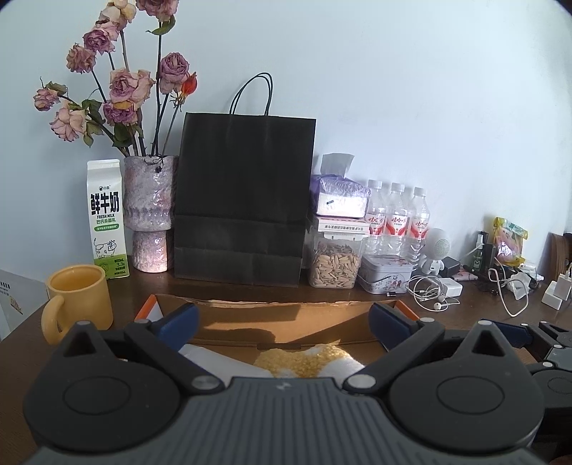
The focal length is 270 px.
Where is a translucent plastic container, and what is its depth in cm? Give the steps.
Pixel: (336, 252)
Endpoints: (311, 258), (360, 262)
Size in the image = sqrt((360 - 311)^2 + (262 - 258)^2) = 49 px
Physical size ≈ 10.1 cm
Distance = focal length * physical size / size in the image = 270 * 10.1 / 49 = 55.7 cm
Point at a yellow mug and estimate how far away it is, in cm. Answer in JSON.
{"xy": [78, 291], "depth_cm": 25.8}
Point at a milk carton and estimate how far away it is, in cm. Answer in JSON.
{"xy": [104, 173], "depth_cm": 40.7}
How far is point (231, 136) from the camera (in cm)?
46.4
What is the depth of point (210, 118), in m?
0.45
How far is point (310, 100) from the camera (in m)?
0.54
